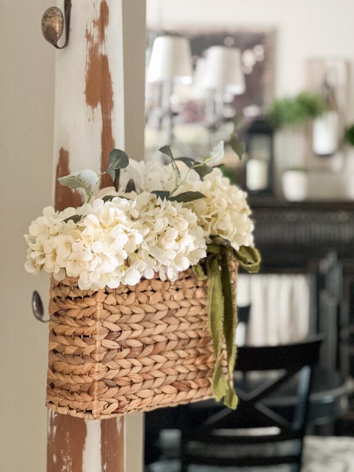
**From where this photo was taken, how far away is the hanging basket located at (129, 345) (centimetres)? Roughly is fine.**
134 centimetres

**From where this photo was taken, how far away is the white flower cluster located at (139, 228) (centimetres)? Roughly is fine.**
131 centimetres

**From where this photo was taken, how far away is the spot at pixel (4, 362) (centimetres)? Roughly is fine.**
158 centimetres

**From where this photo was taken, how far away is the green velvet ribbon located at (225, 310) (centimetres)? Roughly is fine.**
146 centimetres

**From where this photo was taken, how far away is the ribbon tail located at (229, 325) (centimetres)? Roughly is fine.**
145 centimetres

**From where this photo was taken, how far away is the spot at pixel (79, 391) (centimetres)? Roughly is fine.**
134 centimetres

